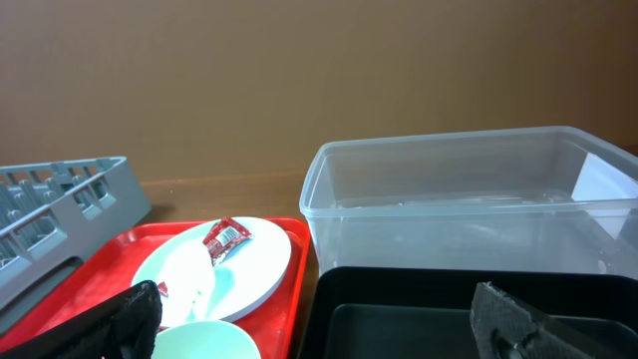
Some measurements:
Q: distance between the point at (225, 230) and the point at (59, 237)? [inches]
8.2in

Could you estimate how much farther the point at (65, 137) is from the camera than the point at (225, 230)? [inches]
9.4in

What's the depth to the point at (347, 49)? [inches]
20.9in

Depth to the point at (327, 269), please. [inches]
13.3in

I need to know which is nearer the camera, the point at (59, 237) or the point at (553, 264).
The point at (553, 264)

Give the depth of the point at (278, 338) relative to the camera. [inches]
11.8in

